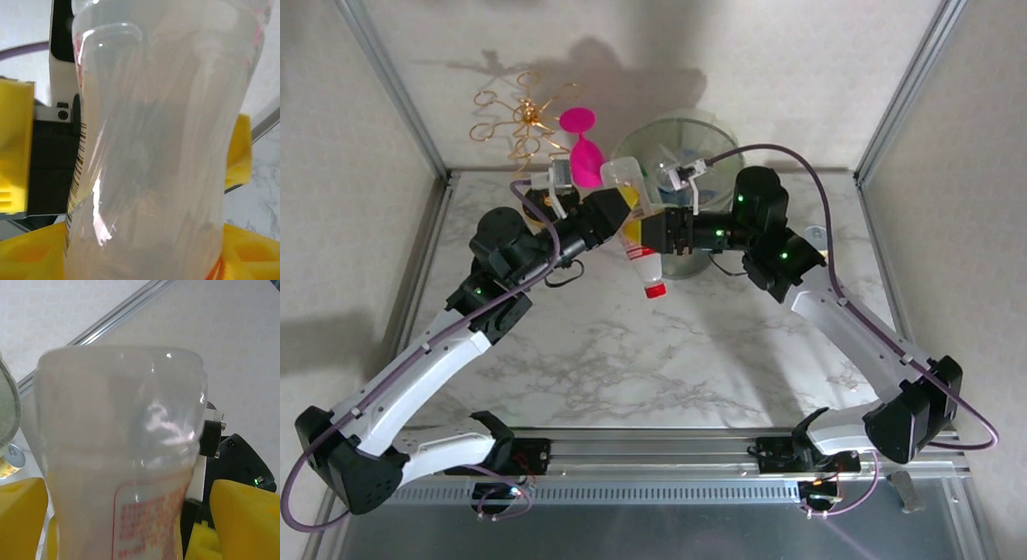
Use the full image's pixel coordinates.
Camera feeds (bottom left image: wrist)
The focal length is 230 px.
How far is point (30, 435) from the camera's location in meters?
0.833

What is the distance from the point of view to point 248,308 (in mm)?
695

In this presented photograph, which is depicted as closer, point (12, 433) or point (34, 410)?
point (12, 433)

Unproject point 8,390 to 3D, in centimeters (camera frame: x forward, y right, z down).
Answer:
(36.1, -21.6, -4.8)

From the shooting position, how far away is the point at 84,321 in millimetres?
743

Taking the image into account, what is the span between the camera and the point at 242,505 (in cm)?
7.2

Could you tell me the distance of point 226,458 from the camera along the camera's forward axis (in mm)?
214

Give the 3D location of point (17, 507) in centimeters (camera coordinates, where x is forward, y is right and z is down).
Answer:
(7.0, -3.9, 2.8)

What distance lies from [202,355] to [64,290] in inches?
17.30

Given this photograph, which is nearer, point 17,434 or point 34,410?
point 17,434

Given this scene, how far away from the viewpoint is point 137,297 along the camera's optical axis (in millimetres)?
763

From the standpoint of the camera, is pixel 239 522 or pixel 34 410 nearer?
pixel 239 522

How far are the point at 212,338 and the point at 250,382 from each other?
178mm

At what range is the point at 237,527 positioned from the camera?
0.074 meters

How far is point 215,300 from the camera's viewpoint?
2.362 feet

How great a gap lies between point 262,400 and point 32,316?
0.689 meters
